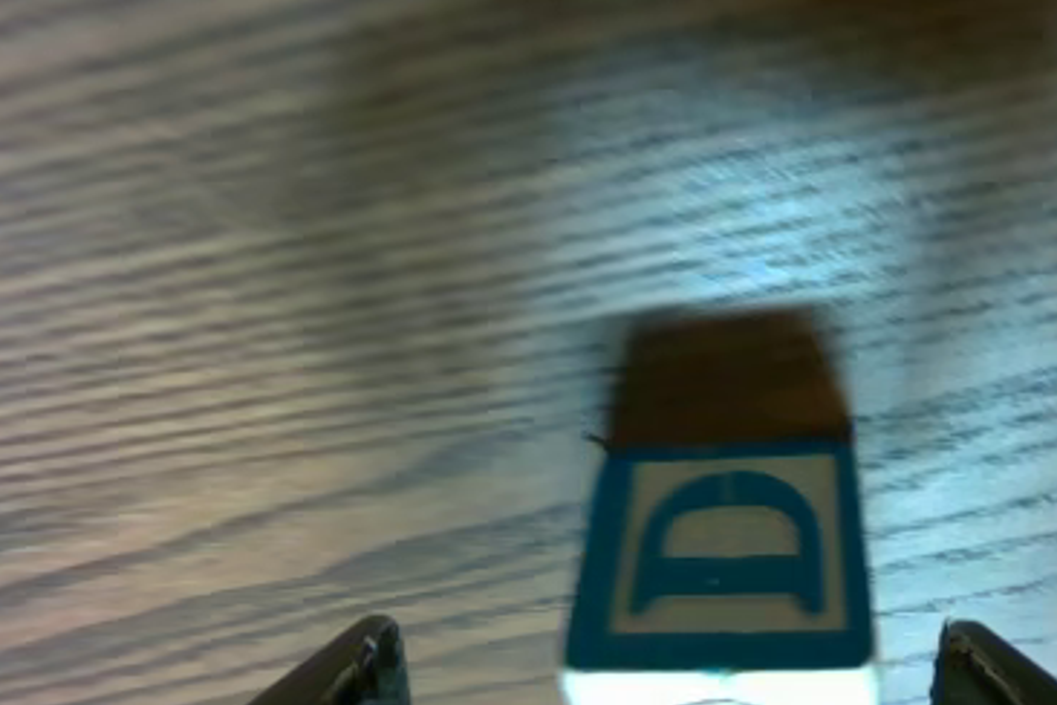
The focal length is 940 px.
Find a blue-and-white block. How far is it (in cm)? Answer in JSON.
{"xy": [720, 680], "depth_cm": 8.7}
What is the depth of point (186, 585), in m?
0.14
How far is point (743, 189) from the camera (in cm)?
8.9
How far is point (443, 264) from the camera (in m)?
0.10
